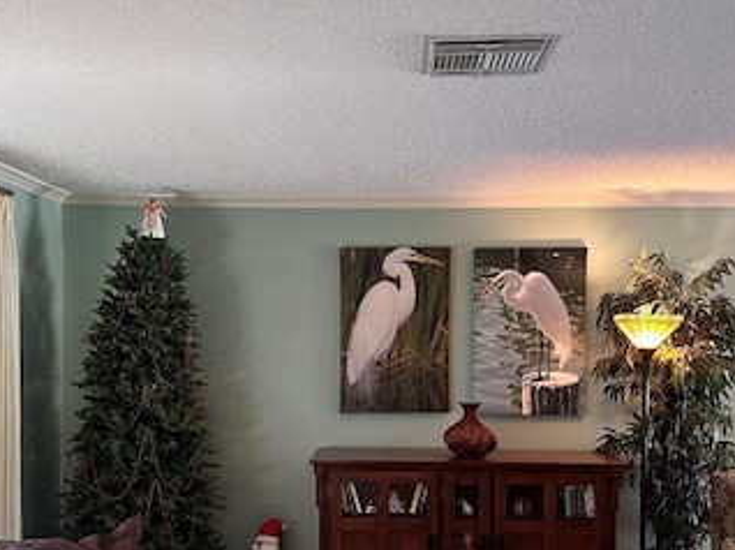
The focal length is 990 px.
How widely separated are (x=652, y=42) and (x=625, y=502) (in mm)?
3192

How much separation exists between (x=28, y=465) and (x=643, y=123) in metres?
3.38

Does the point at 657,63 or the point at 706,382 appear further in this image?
the point at 706,382

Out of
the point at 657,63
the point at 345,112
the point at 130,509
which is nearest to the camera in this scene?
the point at 657,63

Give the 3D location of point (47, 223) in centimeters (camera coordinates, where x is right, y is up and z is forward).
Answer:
(-169, 27, 523)

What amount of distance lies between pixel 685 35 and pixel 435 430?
3.11 meters

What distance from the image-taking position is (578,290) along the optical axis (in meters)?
5.28

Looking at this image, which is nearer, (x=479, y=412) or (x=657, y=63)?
(x=657, y=63)

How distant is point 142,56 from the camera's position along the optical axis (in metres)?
2.81

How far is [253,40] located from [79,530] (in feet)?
9.83

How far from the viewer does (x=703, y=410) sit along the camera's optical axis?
4.94 meters

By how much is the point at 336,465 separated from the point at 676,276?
1.97 m

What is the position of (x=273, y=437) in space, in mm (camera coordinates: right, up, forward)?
(-515, -898, 5363)

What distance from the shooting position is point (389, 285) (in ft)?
17.6

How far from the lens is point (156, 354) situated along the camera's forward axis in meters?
4.75

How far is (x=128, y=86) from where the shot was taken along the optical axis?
10.3 ft

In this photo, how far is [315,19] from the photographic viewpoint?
8.21 ft

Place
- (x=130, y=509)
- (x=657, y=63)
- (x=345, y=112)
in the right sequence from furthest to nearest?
(x=130, y=509) → (x=345, y=112) → (x=657, y=63)

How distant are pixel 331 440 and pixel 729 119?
8.99 ft

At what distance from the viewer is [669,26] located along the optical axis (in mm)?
2547

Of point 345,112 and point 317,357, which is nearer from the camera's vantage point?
point 345,112

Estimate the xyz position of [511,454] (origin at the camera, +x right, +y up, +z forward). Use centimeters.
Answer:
(75, -93, 505)

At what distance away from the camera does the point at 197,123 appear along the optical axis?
3637 mm
